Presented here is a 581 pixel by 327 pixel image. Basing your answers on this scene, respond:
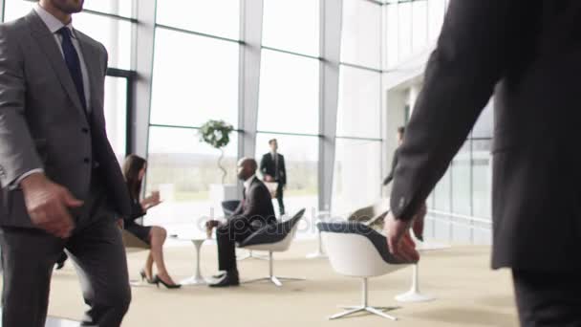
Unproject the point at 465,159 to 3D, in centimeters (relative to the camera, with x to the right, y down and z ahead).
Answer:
(394, -10, 1252)

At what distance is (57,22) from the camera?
5.99 feet

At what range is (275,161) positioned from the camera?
30.6 feet

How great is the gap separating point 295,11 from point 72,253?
970 centimetres

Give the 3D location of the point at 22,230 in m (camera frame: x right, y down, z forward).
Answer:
(-0.81, 0.20, 1.68)

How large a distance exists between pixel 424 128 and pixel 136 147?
26.5 feet

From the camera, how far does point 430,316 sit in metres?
4.50

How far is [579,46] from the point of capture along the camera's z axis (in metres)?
0.92

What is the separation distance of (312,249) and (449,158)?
26.1 feet

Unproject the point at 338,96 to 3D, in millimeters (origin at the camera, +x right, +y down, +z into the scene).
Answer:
(986, -1377, 11391)

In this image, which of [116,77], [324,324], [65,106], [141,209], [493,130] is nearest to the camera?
[493,130]

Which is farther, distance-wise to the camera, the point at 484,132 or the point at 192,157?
the point at 484,132

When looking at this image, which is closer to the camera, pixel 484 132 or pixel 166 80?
pixel 166 80

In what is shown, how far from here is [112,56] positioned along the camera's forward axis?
27.6 feet

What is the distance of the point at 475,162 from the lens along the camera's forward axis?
12078mm

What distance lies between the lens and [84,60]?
1890mm

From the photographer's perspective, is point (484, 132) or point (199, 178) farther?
point (484, 132)

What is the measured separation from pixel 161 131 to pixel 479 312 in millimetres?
5639

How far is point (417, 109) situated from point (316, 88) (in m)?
10.3

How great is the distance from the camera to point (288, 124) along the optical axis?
10469mm

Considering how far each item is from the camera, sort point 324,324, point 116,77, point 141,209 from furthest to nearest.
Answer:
point 116,77 > point 141,209 > point 324,324

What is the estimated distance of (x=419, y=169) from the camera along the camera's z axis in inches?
40.3

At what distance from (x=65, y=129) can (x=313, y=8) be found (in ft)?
33.6
